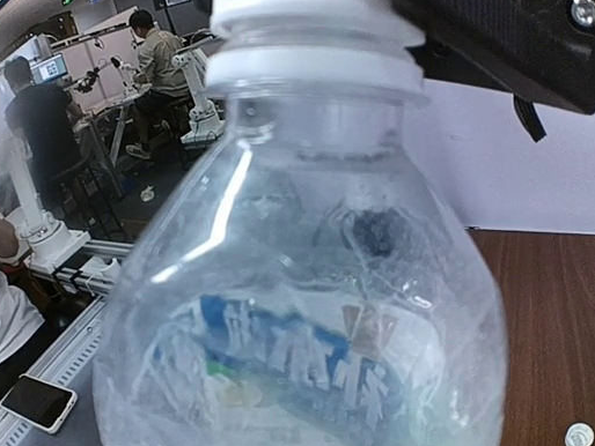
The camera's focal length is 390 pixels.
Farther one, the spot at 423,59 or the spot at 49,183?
the spot at 49,183
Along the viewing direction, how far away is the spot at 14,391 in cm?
around 51cm
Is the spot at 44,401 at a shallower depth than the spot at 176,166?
yes
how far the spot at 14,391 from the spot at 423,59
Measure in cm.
around 74cm
